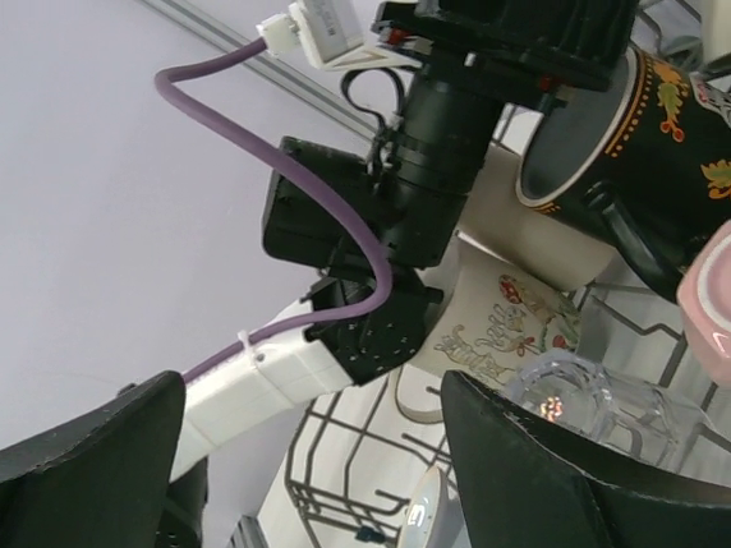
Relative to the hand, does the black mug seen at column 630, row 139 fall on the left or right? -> Going by the photo, right.
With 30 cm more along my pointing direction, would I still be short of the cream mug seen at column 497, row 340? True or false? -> false
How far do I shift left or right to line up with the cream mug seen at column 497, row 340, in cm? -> Something like 12.8 cm right.
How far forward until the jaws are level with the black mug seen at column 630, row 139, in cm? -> 15.5 cm or so.
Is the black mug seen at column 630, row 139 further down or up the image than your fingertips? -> The black mug seen at column 630, row 139 is further up in the image.
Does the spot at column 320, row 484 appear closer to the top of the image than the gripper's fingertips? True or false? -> False.
